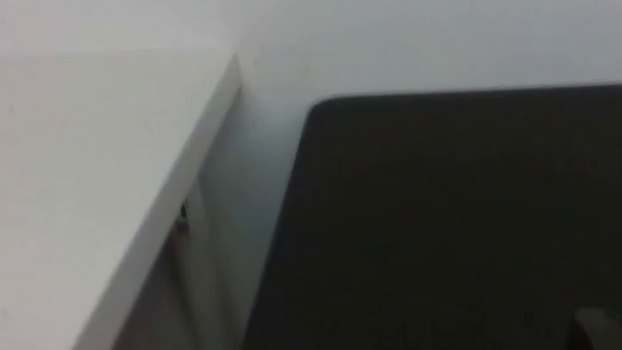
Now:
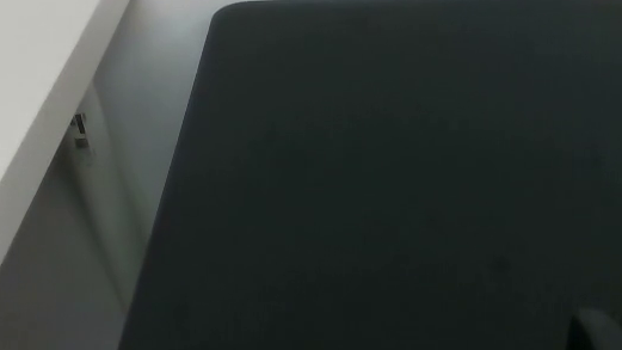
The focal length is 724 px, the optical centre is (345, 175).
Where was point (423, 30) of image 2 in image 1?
[511, 123]
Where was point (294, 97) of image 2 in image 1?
[386, 188]
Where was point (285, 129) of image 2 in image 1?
[378, 219]
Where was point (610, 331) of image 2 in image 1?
on the gripper
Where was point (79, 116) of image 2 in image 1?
[184, 204]
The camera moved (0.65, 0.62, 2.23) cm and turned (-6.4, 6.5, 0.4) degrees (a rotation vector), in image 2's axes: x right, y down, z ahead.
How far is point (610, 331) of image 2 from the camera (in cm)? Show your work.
In image 1: it moves with the camera, so can't triangulate
Depth by eye ~ 10.3 cm
